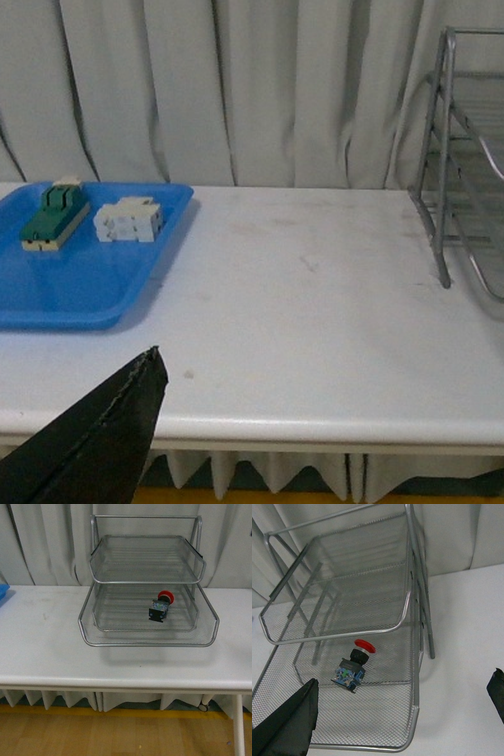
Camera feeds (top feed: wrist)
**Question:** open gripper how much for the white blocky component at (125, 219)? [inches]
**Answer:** 3.3

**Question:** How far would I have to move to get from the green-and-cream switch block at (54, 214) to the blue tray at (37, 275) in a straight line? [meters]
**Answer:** 0.100

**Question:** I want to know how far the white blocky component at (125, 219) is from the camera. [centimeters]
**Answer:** 64.5

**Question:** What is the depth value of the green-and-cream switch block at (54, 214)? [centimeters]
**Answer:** 65.8

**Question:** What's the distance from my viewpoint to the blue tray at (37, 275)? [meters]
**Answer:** 0.595

